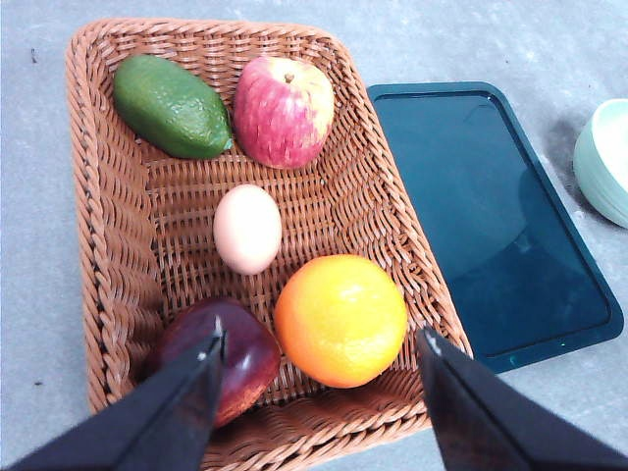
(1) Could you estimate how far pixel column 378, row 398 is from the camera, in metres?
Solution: 0.256 m
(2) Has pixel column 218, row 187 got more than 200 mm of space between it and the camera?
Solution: yes
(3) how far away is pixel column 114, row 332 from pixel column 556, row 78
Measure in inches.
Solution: 20.8 in
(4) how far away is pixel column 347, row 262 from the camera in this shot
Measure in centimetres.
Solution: 26.1 cm
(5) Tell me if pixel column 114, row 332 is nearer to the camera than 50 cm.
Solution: yes
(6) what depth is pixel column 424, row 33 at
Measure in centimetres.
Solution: 49.6 cm
